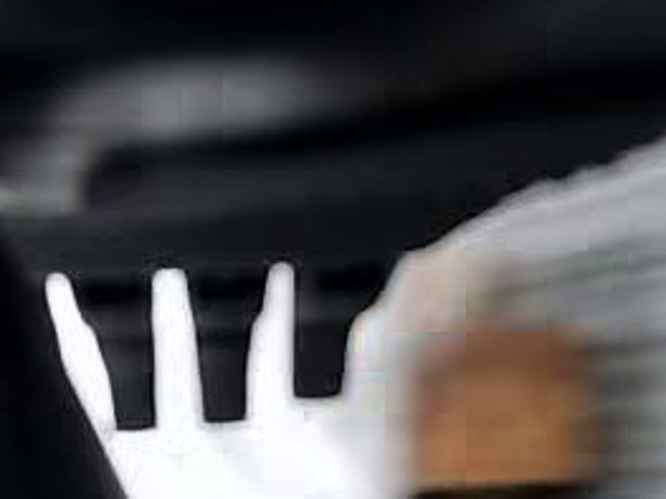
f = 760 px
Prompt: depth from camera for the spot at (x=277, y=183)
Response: It's about 6.7 cm away.

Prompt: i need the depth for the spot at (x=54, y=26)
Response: Approximately 5.0 cm.

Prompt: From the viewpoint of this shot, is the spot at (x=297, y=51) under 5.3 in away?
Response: Yes.

